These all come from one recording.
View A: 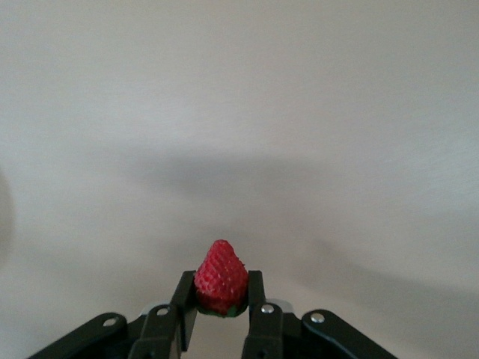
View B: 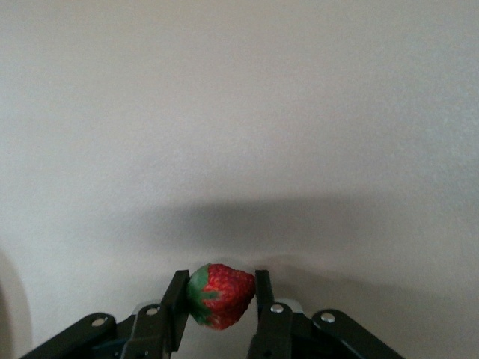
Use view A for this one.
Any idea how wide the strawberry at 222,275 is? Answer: About 2.8 centimeters.
